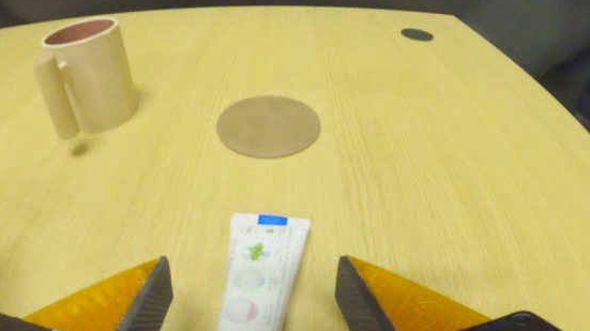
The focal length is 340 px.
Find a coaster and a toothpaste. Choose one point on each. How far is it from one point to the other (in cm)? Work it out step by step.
Coaster: at (267, 126), depth ~ 27.7 cm
Toothpaste: at (253, 320), depth ~ 13.6 cm
Gap across the image ~ 10.1 cm
Depth gap = 27.7 - 13.6 = 14.1 cm
Distance = sqrt(gap across the image**2 + depth gap**2) = sqrt(10.1**2 + 14.1**2) = 17.3 cm
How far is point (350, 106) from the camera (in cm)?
30.0
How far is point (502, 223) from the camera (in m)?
0.177
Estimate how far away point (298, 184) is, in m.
0.224
